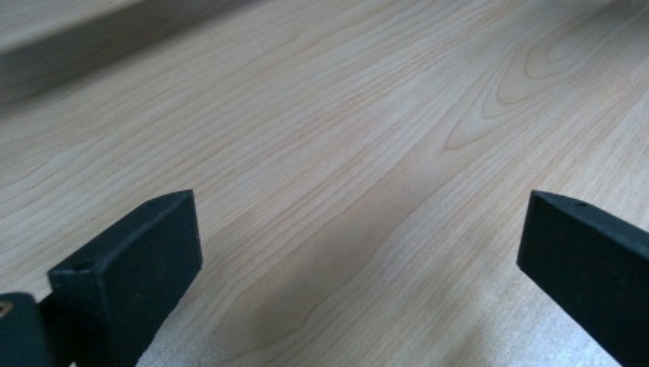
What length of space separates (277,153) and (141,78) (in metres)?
0.132

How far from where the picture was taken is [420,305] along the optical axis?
0.456ft

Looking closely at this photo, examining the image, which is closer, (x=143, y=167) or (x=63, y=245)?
(x=63, y=245)

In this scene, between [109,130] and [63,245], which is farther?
[109,130]

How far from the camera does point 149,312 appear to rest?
70 millimetres

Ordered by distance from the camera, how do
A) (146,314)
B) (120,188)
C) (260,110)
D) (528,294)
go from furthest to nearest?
(260,110) → (120,188) → (528,294) → (146,314)

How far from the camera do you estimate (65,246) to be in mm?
156

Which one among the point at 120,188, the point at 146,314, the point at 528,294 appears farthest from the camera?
the point at 120,188

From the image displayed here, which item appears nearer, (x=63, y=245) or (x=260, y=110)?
(x=63, y=245)

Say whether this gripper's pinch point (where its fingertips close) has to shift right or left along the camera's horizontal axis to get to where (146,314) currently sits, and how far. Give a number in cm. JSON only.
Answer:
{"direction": "left", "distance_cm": 4.7}

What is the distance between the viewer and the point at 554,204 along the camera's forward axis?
0.080 metres

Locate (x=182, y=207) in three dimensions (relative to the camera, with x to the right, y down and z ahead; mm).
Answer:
(-36, 6, 85)

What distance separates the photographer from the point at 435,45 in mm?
269

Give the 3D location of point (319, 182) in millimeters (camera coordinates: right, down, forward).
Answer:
(-3, -1, 181)

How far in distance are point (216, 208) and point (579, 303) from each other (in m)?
0.148

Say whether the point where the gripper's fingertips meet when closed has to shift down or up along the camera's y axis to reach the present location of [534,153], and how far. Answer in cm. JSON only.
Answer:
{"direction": "up", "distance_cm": 2.5}

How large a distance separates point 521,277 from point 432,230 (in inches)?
1.67

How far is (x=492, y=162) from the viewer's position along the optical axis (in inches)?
7.46

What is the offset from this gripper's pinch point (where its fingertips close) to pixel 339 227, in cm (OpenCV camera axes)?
(-0.3, 1.4, 5.0)

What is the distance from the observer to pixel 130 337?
0.064 m

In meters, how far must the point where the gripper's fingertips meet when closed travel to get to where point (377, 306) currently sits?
0.052

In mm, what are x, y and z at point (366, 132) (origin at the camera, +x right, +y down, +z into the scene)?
(26, -32, 205)

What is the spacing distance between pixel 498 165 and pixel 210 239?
0.160 m

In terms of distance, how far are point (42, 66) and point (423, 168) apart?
0.292 m

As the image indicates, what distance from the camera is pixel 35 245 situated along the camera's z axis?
15.6 cm

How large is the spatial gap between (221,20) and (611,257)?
32.1 centimetres

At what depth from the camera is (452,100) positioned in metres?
0.225
